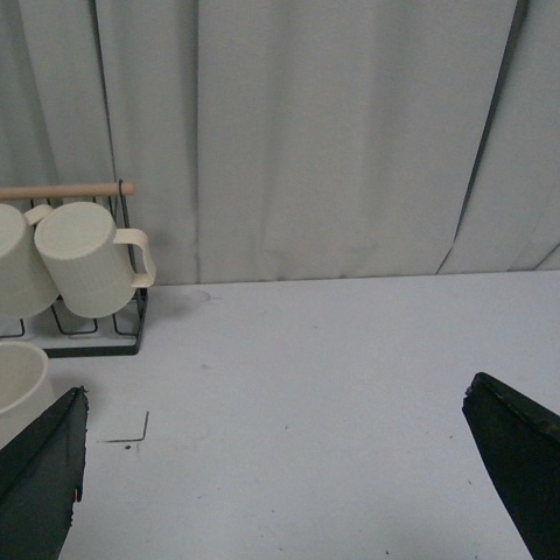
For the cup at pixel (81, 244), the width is 9.6 cm.
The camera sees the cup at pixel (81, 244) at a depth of 42.0 cm.
